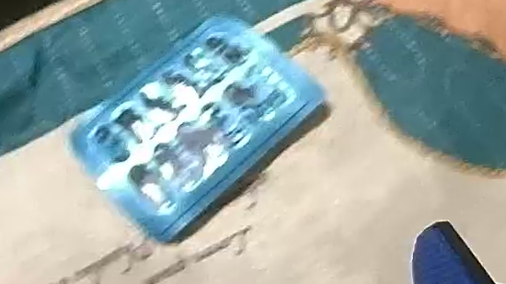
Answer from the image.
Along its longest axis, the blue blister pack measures 98 mm.
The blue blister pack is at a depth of 240 mm.
